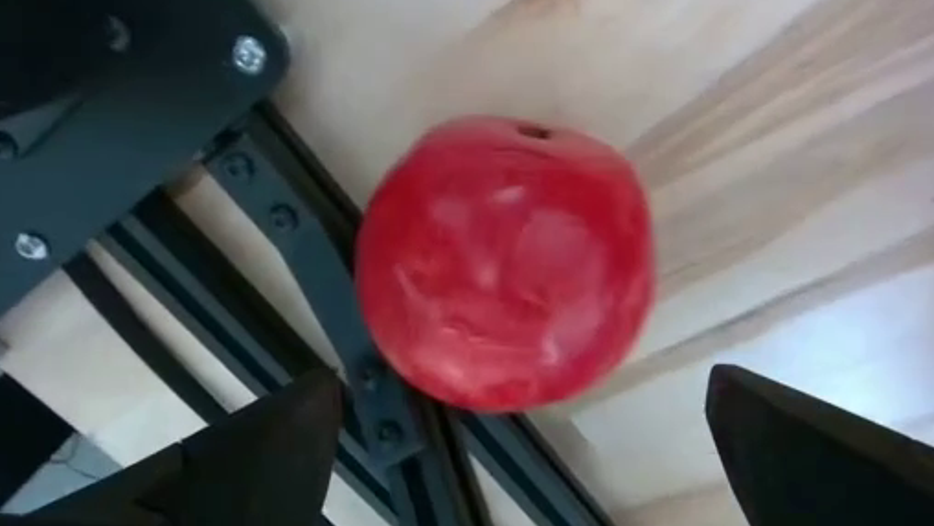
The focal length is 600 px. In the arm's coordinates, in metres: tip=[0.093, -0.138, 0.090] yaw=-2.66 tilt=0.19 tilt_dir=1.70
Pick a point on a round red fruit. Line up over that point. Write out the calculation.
Round red fruit: pixel (504, 265)
Spot straight below the gripper: (522, 285)
Offset right in the image ≈ -0.004 m
Offset up in the image ≈ 0.005 m
Image right, in the arm's axes = (cos(yaw), sin(yaw)) = (cos(-2.66), sin(-2.66)) = (-0.886, -0.463)
Image up, in the arm's axes = (-sin(yaw), cos(yaw)) = (0.463, -0.886)
Move = offset right × image right + offset up × image up = -0.004 × (-0.886, -0.463) + 0.005 × (0.463, -0.886) = (0.006, -0.003) m
New position = tip + move = (0.093, -0.138) + (0.006, -0.003) = (0.099, -0.141) m
Distance to move = √(0.006² + (-0.003)²) = 0.007 m
Lined up before the move (within 0.02 m)? 0.007 < 0.02, so yes
